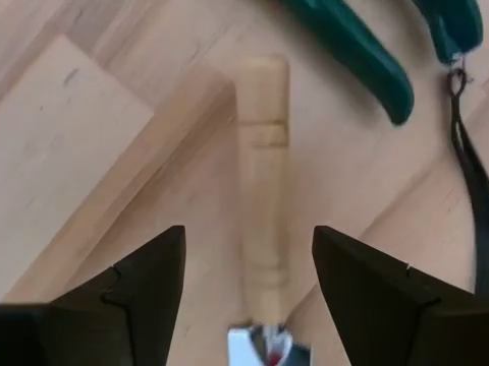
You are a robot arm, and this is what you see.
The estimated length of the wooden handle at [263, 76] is 91mm.
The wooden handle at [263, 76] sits 98mm from the camera.
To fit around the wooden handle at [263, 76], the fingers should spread 14mm.
